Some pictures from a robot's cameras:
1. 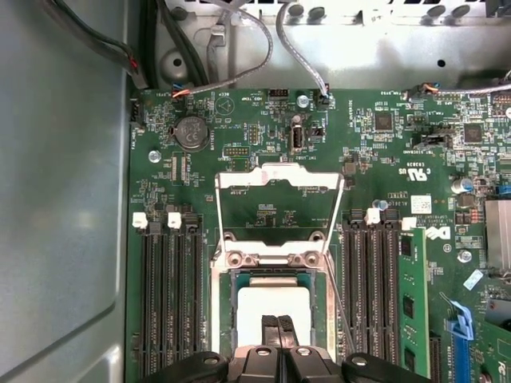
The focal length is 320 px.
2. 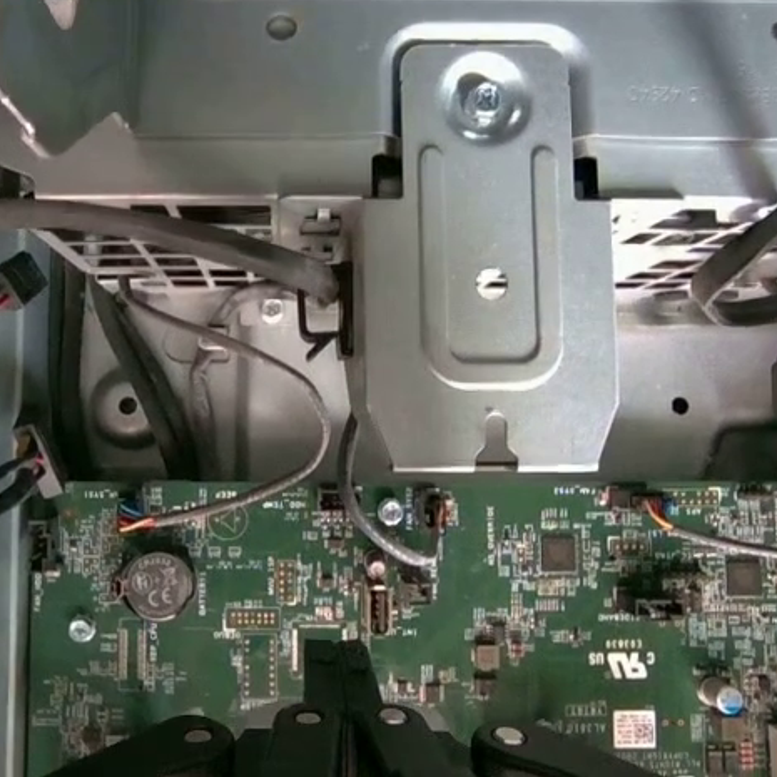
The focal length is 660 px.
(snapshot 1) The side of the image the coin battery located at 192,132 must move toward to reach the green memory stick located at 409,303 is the right.
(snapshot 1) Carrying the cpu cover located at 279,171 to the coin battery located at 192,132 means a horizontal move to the left in the frame.
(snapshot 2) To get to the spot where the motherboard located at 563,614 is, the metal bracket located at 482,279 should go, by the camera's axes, 4.8 cm to the right, 9.0 cm down and 7.7 cm forward.
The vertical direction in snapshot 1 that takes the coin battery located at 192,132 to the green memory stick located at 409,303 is down.
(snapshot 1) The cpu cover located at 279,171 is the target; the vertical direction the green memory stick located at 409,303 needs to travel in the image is up.
